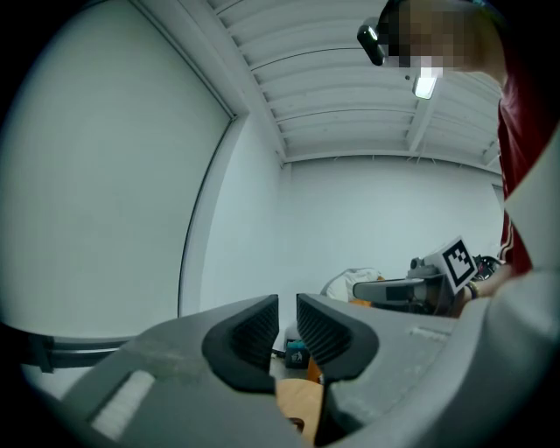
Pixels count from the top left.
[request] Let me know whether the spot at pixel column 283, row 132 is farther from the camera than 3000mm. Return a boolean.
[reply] false
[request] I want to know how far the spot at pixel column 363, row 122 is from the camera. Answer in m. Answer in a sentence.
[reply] The z-distance from the camera to the spot at pixel column 363, row 122 is 1.316m.
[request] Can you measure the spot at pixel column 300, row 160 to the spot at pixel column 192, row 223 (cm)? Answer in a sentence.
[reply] The spot at pixel column 192, row 223 lies at a distance from the spot at pixel column 300, row 160 of about 177.3cm.
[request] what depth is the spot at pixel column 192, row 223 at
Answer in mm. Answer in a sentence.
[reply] Measured from the camera, the spot at pixel column 192, row 223 is 832mm away.
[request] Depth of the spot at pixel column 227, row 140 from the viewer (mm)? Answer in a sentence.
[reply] Looking through the camera, the spot at pixel column 227, row 140 is about 1044mm away.
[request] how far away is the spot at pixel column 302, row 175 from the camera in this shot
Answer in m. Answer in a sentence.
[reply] From the viewpoint of this photo, the spot at pixel column 302, row 175 is 1.937m away.
